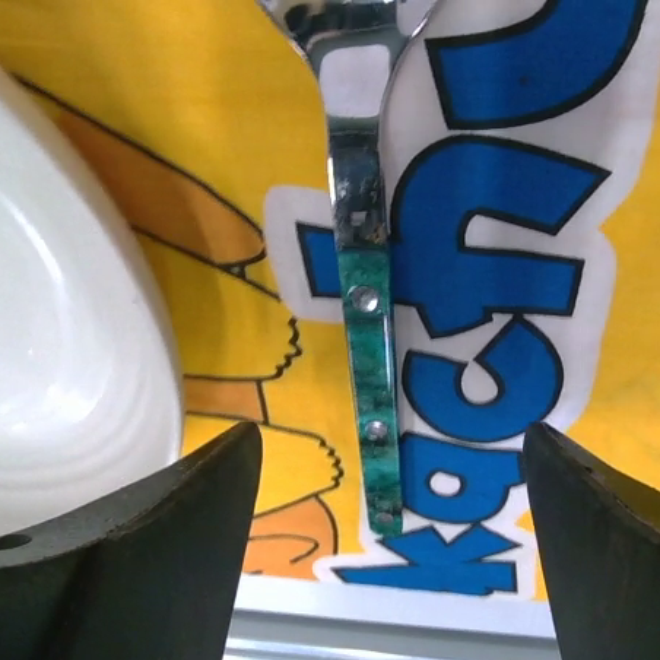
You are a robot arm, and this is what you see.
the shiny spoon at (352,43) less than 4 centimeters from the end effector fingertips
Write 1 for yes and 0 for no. 0
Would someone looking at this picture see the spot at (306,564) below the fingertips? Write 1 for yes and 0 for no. 1
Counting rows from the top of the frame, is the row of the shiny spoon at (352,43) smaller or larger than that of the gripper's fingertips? smaller
